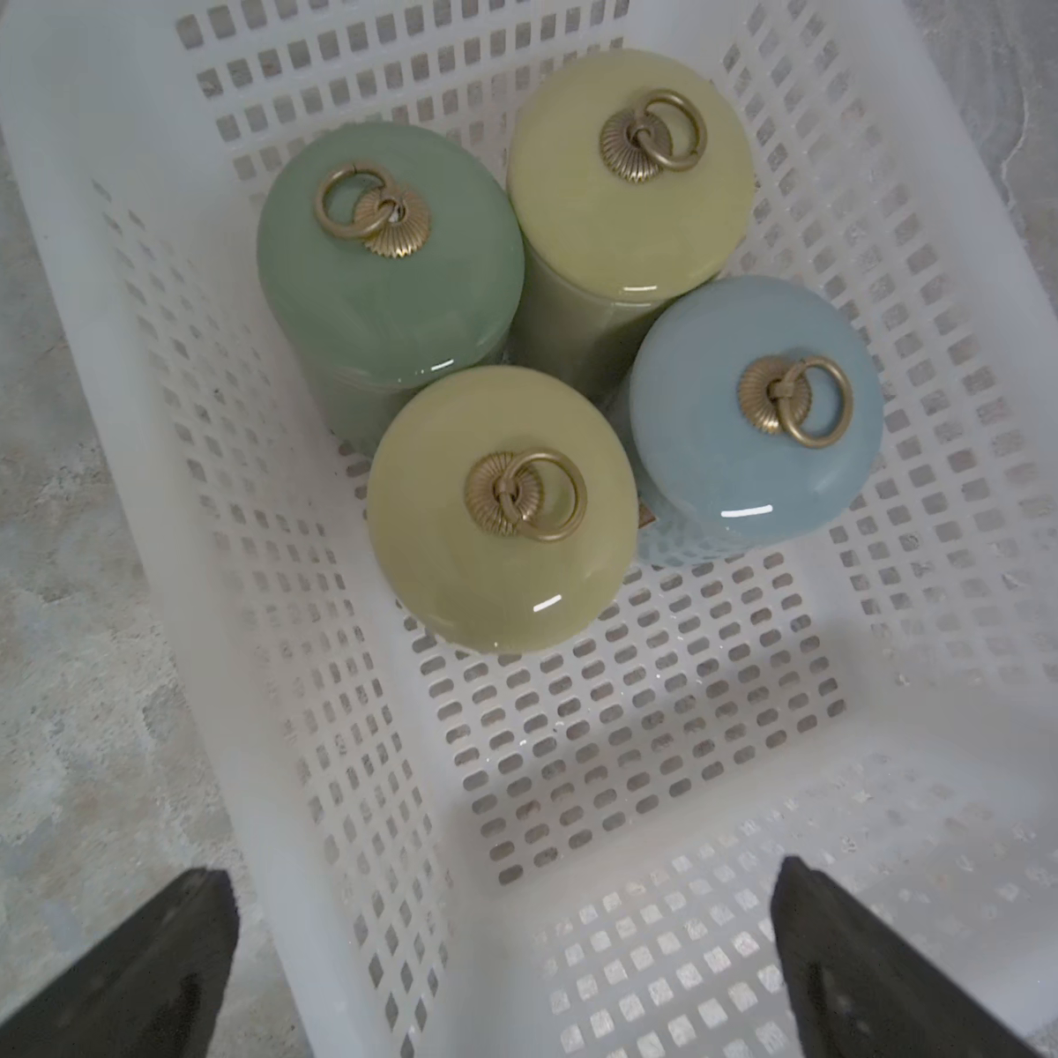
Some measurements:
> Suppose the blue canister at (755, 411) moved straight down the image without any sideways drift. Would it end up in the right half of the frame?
yes
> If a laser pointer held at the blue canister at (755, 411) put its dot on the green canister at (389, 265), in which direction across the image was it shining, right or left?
left
